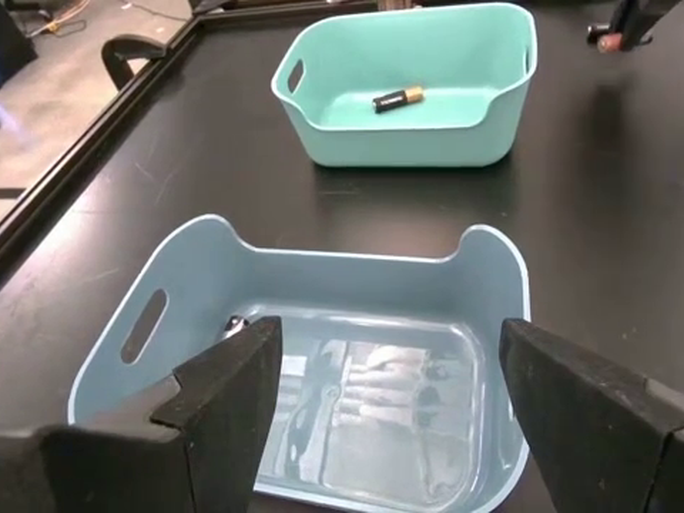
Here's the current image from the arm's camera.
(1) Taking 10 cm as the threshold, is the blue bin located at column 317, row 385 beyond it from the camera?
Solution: Yep
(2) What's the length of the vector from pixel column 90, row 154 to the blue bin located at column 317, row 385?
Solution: 41.9 cm
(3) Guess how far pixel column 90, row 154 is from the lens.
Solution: 53.4 cm
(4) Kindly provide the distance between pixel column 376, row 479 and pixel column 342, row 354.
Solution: 8.0 cm
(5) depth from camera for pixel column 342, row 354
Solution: 29.6 cm
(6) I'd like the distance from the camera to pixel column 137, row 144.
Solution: 53.6 cm
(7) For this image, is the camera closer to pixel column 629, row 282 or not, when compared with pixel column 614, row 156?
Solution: Yep
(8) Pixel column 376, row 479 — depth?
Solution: 24.1 cm
